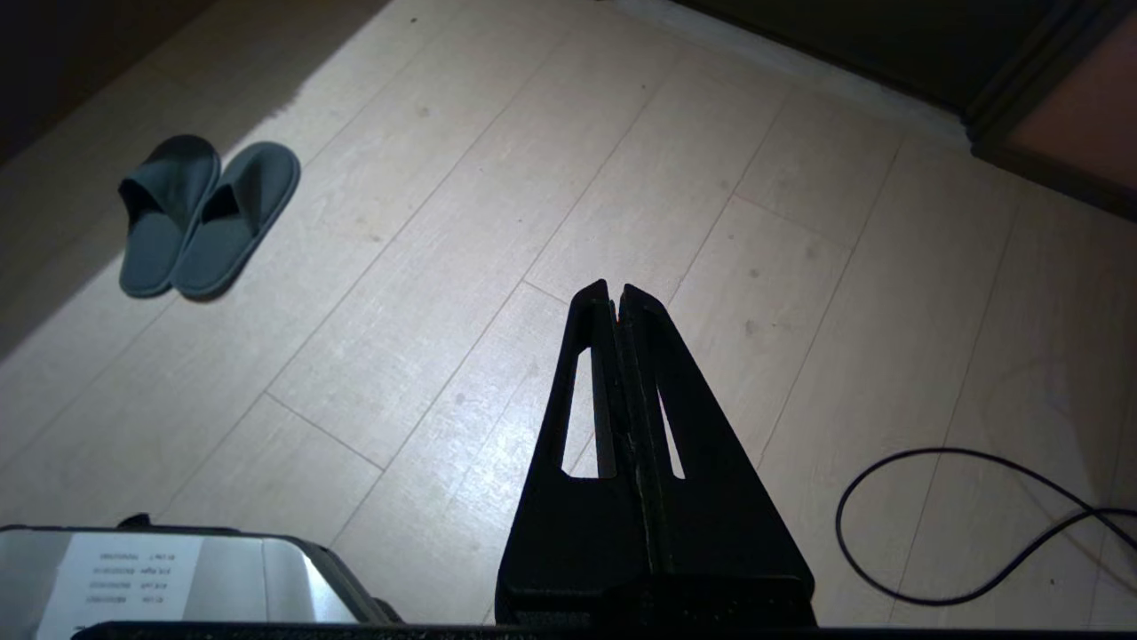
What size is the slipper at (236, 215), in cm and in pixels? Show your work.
Actual span ≈ 27.1 cm
Opposite edges: (183, 294), (283, 146)
Span in the image = √((283 − 183)² + (294 − 146)²) = 179 px
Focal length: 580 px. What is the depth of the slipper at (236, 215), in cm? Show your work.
Depth = focal length × actual span / span in the image = 580 × 27.1 / 179 = 87.8 cm
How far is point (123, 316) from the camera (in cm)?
78.7
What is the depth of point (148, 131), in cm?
91.9
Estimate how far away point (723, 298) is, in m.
0.825
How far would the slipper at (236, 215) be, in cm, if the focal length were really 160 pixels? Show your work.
Depth = focal length × actual span / span in the image = 160 × 27.1 / 179 = 24.2 cm
